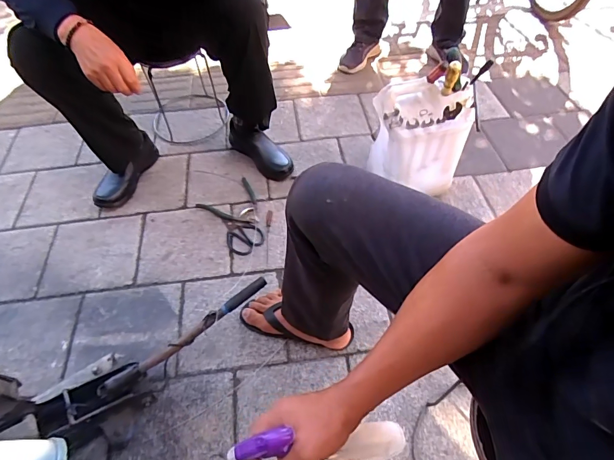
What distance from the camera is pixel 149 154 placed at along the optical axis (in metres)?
1.27

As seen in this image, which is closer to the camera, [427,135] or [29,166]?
[427,135]

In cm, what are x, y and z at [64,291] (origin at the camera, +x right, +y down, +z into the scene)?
(-61.9, 15.8, 101.3)

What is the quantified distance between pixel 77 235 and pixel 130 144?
0.30 m

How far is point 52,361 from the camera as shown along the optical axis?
0.91 metres

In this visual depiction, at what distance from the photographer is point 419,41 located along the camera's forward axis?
1770mm

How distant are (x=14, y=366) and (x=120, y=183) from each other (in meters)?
0.53

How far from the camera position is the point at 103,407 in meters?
0.74

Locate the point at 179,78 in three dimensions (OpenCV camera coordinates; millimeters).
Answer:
(-501, -593, 1553)

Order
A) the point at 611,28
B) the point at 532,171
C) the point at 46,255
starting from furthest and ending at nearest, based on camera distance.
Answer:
the point at 611,28, the point at 532,171, the point at 46,255

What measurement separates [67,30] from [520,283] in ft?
2.92

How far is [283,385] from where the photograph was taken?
0.86 meters

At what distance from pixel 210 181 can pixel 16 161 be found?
2.139 ft

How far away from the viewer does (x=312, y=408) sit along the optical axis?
46.9 cm

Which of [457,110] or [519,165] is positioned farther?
[519,165]

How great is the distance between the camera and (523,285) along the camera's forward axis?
0.36 meters

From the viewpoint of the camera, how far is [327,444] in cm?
44.8

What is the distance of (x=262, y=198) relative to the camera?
119.9 centimetres

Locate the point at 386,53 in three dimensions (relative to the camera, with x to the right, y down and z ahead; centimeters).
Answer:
(33.7, -74.4, 167.2)

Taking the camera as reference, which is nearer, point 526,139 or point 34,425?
point 34,425

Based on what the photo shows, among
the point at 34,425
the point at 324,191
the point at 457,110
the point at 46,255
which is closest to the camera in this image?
the point at 324,191

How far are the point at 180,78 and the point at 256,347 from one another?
3.753ft

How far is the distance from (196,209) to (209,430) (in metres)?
0.60
